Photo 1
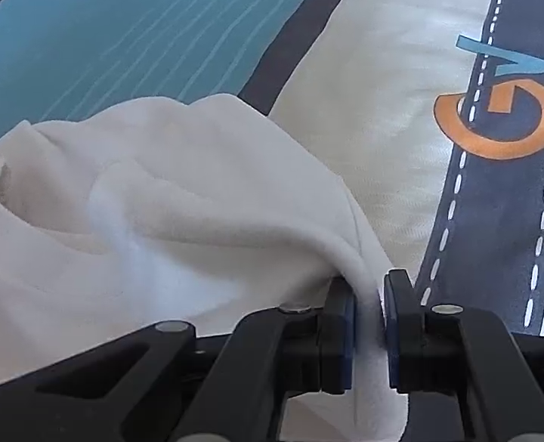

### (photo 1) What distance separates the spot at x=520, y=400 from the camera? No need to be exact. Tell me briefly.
Approximately 65 millimetres.

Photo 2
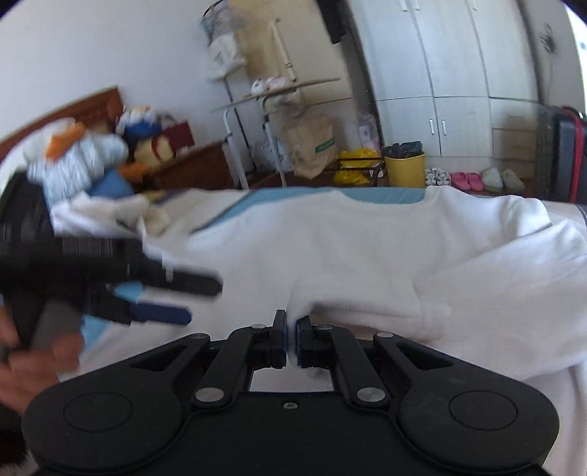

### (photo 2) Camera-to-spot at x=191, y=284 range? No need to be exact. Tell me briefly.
Roughly 157 millimetres.

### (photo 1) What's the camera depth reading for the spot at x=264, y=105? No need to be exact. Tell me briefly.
Estimated at 368 millimetres.

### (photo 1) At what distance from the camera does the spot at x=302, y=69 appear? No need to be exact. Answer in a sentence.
I'd say 389 millimetres.

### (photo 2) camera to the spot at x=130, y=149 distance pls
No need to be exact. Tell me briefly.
Close to 1200 millimetres.

